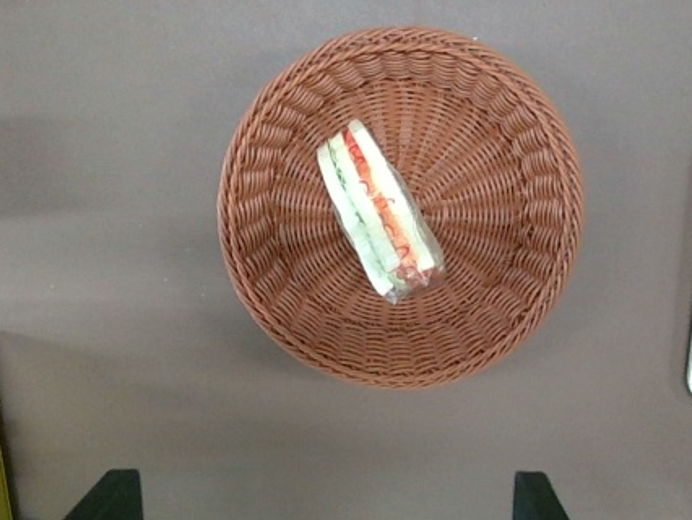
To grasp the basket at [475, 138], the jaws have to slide right.
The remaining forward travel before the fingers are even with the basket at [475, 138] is 386 millimetres.
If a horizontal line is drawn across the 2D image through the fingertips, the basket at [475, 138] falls above it.
